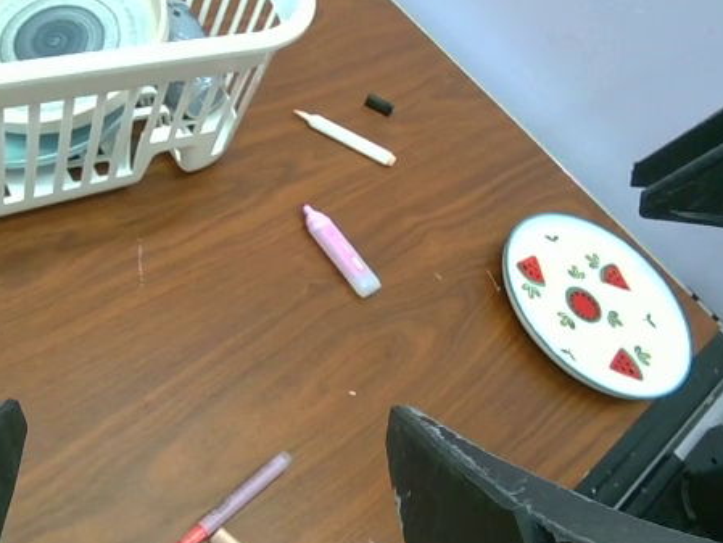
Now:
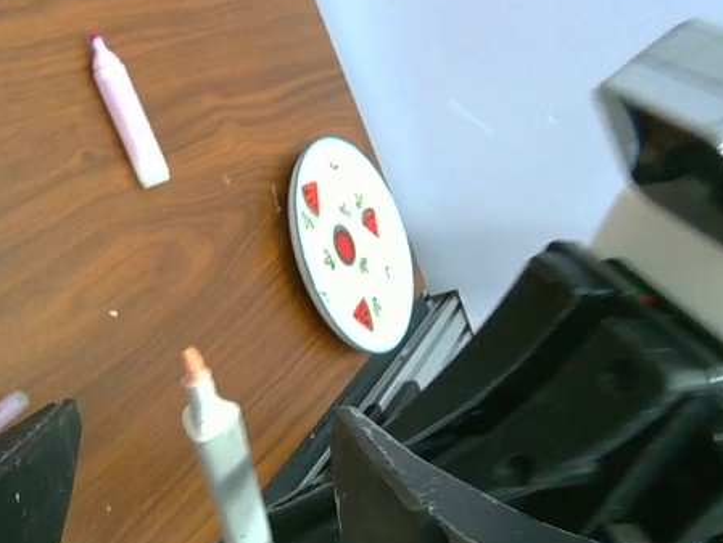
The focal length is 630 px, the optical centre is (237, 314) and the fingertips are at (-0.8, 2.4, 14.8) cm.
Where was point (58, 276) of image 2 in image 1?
[303, 372]
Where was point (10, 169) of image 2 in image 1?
[259, 307]
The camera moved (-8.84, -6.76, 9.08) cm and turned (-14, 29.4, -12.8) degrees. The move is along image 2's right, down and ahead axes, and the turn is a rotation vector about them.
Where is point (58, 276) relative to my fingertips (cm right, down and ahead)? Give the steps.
Same point in image 1: (303, 372)
Lens distortion: small
With the camera's turn undone = (303, 372) rotated by (14, -29.4, 12.8) degrees = (-33, 188)
Shift in x = -33 - 58 = -91 px
Pixels from centre = -33 - 237 = -270 px
Depth = (focal length * move right - pixels from centre * move ahead) / shift = (630 * (-8.84) - (-270) * 9.08) / (-91) = (-5569.2 - (-2451.6)) / (-91) = -3117.6 / (-91) = 34.3 cm
Right of the camera = (x - centre x) * depth / focal length = (58 - 237) * 34.3 / 630 = -9.7 cm
Down from the camera = (y - centre y) * depth / focal length = (276 - 314) * 34.3 / 630 = -2.1 cm
From the fingertips = (right, down, depth) - fingertips = (-9.7, -2.1, 34.3) - (-0.8, 2.4, 14.8) = (-8.9, -4.5, 19.5) cm
Is that point where the fingertips would close? no
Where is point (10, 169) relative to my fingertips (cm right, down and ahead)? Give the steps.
Same point in image 1: (259, 307)
Lens distortion: small
With the camera's turn undone = (259, 307) rotated by (14, -29.4, 12.8) degrees = (-73, 101)
Shift in x = -73 - 10 = -83 px
Pixels from centre = -73 - 237 = -310 px
Depth = (focal length * move right - pixels from centre * move ahead) / shift = (630 * (-8.84) - (-310) * 9.08) / (-83) = (-5569.2 - (-2814.8)) / (-83) = -2754.4 / (-83) = 33.2 cm
Right of the camera = (x - centre x) * depth / focal length = (10 - 237) * 33.2 / 630 = -12.0 cm
Down from the camera = (y - centre y) * depth / focal length = (169 - 314) * 33.2 / 630 = -7.6 cm
From the fingertips = (right, down, depth) - fingertips = (-12.0, -7.6, 33.2) - (-0.8, 2.4, 14.8) = (-11.2, -10.0, 18.4) cm
Is that point where the fingertips would close? no
